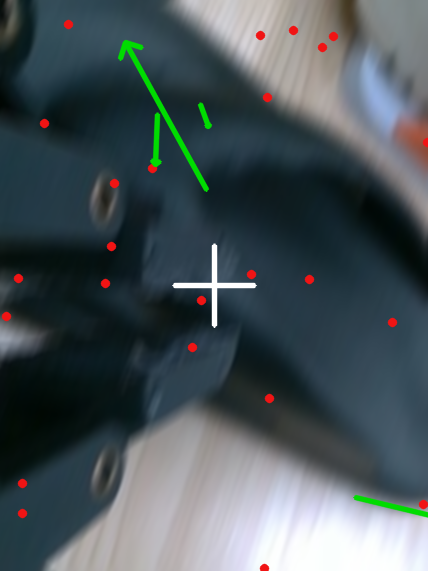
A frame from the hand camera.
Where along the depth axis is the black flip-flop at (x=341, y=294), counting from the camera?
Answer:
I'd say 20.0 centimetres.
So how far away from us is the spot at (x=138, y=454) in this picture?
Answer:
17.9 centimetres.
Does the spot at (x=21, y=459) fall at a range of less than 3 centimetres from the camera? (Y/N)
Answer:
N.
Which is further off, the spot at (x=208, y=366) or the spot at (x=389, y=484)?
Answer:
The spot at (x=389, y=484) is more distant.
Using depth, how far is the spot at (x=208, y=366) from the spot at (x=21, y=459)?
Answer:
Roughly 3.8 centimetres in a straight line.
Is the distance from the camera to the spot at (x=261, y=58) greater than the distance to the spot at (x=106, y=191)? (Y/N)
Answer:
Y.
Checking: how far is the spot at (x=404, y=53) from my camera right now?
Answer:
Close to 23.6 centimetres.
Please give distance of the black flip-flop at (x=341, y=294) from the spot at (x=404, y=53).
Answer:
About 11.9 centimetres, straight-line.
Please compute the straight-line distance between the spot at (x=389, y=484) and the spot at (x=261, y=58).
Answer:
It's about 18.3 centimetres.
